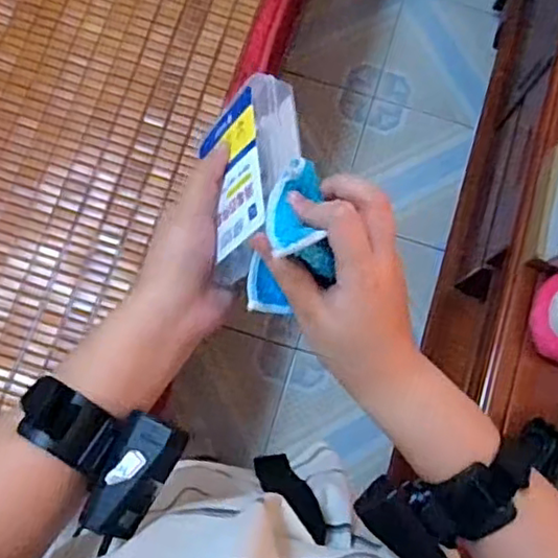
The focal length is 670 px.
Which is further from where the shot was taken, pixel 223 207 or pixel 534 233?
pixel 534 233

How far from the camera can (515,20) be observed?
1423mm

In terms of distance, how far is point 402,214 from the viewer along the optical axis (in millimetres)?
1570

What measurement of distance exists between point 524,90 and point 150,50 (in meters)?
0.704

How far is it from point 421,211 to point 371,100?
285 mm

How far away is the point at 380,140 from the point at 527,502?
4.176 ft

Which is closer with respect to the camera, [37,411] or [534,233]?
[37,411]

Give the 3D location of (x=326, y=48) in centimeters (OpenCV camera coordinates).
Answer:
(11.4, -54.4, 158.4)

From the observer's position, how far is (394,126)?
5.099 ft

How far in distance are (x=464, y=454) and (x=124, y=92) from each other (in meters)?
0.762

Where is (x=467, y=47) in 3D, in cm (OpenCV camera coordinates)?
(44.9, -54.9, 158.6)

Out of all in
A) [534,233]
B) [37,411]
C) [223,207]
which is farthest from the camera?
[534,233]

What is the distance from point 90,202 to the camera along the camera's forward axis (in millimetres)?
925

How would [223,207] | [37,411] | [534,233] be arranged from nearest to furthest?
1. [37,411]
2. [223,207]
3. [534,233]

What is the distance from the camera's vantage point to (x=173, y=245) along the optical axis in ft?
1.345

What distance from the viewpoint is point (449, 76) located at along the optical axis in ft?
5.117

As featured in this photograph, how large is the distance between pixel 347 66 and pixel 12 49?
0.829 meters

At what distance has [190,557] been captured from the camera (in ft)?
1.019

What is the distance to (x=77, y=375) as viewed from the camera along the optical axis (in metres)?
0.386

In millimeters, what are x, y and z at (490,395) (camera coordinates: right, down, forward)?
(272, 149, 850)

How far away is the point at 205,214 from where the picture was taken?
1.360ft

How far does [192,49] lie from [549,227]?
0.558m
